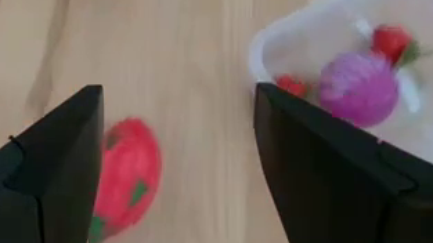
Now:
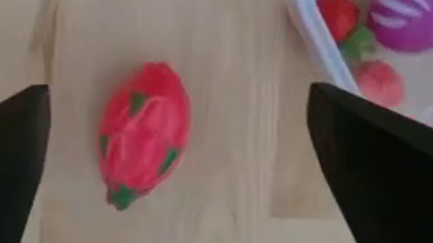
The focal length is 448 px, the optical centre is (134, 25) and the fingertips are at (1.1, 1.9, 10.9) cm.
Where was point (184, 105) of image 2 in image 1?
[156, 153]
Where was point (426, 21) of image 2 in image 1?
[363, 93]
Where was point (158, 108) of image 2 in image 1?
[132, 148]
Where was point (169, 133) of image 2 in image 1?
[139, 166]
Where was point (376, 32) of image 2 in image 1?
[325, 105]
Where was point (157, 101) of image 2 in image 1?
[131, 142]
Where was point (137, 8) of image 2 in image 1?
[120, 79]
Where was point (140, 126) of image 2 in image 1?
[115, 160]
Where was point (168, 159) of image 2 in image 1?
[138, 191]
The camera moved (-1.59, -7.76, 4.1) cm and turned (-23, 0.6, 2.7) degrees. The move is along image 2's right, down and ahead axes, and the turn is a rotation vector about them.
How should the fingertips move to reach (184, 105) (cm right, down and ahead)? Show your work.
Same point in image 1: (156, 153)
Lens distortion: small
With the camera's turn undone = (156, 153) rotated by (23, -0.6, -2.7) degrees = (152, -31)
Parallax in y = -31 - 105 = -136 px
Pixels from centre = -31 - 25 = -56 px
Depth = (focal length * move down - pixels from centre * move ahead) / parallax = (448 * (-7.76) - (-56) * 4.1) / (-136) = (-3476.48 - (-229.6)) / (-136) = -3246.88 / (-136) = 23.9 cm
Right of the camera = (x - centre x) * depth / focal length = (184 - 134) * 23.9 / 448 = 2.7 cm
Down from the camera = (y - centre y) * depth / focal length = (105 - 25) * 23.9 / 448 = 4.3 cm
Offset = (right, down, depth) - fingertips = (2.7, 4.3, 23.9) - (1.1, 1.9, 10.9) = (1.6, 2.4, 13.0) cm
Between the fingers? no
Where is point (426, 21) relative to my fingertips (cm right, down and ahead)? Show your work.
Same point in image 1: (363, 93)
Lens distortion: small
With the camera's turn undone = (363, 93) rotated by (23, -0.6, -2.7) degrees = (361, -101)
Parallax in y = -101 - 21 = -122 px
Pixels from centre = -101 - 25 = -126 px
Depth = (focal length * move down - pixels from centre * move ahead) / parallax = (448 * (-7.76) - (-126) * 4.1) / (-122) = (-3476.48 - (-516.6)) / (-122) = -2959.88 / (-122) = 24.3 cm
Right of the camera ~ 16.0 cm
Down from the camera ~ -0.2 cm
Offset = (right, down, depth) - fingertips = (16.0, -0.2, 24.3) - (1.1, 1.9, 10.9) = (14.9, -2.1, 13.4) cm
Between the fingers? no
